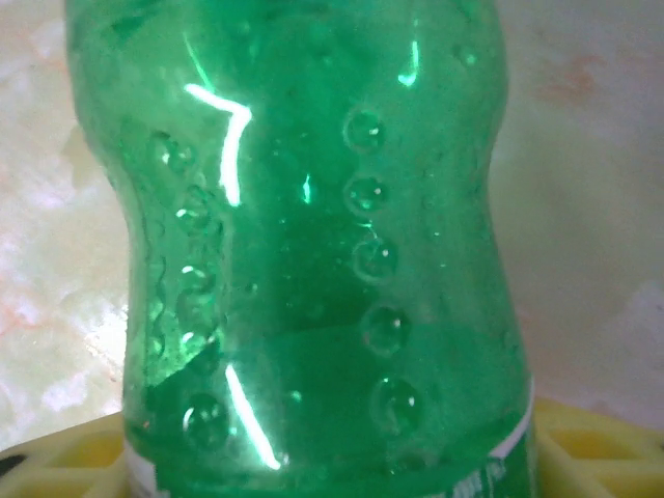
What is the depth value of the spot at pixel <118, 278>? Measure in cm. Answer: The depth of the spot at pixel <118, 278> is 10 centimetres.
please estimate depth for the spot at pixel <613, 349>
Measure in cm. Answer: The z-distance from the camera to the spot at pixel <613, 349> is 9 centimetres.
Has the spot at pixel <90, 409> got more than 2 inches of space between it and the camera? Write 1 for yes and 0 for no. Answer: 1
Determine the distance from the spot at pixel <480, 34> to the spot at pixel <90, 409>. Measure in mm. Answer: In the real scene, the spot at pixel <480, 34> and the spot at pixel <90, 409> are separated by 133 millimetres, point to point.
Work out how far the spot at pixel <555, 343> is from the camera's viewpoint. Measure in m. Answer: From where the picture was taken, the spot at pixel <555, 343> is about 0.09 metres away.
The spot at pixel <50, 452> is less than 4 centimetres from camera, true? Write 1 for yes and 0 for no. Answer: 0
